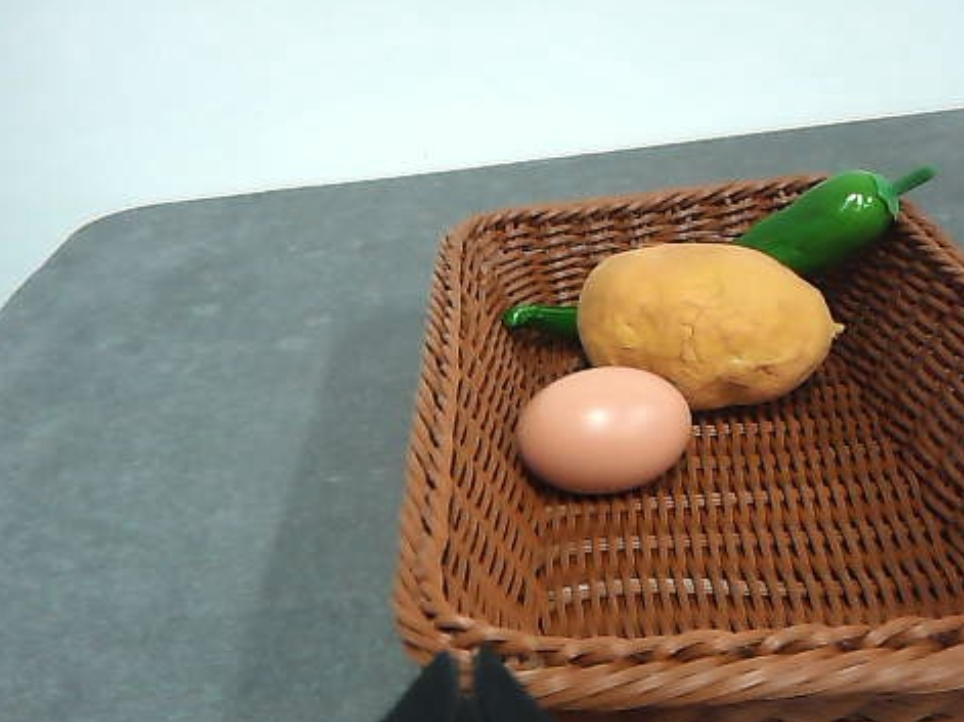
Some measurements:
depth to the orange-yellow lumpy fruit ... 12.8 in
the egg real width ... 1.7 in
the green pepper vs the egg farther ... The green pepper
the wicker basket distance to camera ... 7.7 in
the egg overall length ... 2.4 in
